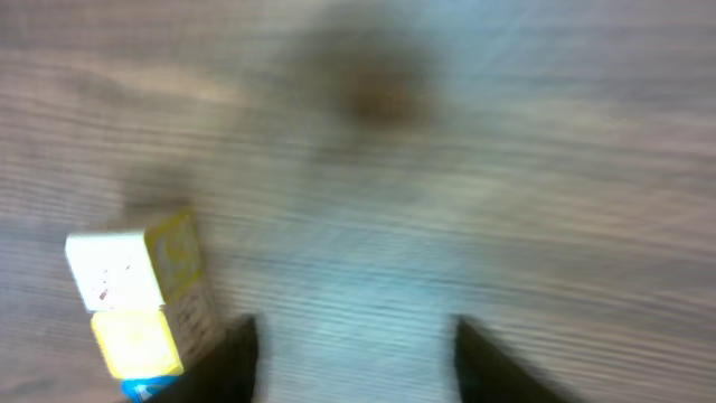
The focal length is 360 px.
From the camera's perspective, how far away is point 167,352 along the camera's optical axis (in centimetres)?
13.4

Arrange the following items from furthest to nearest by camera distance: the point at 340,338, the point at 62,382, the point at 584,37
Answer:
the point at 62,382 → the point at 340,338 → the point at 584,37

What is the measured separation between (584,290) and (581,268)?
0.033 feet

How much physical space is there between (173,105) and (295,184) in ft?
0.18

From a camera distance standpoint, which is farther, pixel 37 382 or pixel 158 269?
pixel 37 382

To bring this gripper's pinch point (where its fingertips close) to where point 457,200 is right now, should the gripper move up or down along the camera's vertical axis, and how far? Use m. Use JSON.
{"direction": "up", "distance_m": 0.034}

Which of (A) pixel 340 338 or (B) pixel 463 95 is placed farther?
(A) pixel 340 338

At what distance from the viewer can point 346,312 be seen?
0.16 m

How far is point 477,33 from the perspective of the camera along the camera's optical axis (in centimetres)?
11.6

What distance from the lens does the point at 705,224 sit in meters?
0.13

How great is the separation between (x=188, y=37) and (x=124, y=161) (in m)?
0.06

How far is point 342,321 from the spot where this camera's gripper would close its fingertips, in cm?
6.5

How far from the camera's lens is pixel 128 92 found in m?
0.14

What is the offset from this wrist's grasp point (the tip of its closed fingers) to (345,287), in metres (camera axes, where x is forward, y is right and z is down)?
(0.057, -0.004, 0.002)

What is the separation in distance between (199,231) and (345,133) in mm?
74

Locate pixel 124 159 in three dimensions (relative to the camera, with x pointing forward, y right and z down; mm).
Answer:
(144, -92, -16)

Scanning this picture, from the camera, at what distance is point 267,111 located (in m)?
0.13

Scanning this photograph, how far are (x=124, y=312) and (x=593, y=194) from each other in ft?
0.57

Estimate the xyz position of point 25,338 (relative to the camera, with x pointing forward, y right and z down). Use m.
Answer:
(0.182, -0.167, 0.070)

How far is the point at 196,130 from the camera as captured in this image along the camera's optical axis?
5.40 inches

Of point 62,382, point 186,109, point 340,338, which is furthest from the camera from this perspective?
point 62,382

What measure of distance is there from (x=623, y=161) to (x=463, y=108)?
2.29 inches

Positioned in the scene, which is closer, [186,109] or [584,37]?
[584,37]

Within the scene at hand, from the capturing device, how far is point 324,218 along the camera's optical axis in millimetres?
143

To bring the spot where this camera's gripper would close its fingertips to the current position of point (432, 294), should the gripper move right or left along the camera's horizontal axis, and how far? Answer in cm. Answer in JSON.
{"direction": "right", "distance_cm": 3.2}

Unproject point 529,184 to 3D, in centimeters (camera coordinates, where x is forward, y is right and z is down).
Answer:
(13.0, 6.3, -0.6)

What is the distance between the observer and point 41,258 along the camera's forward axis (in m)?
0.17
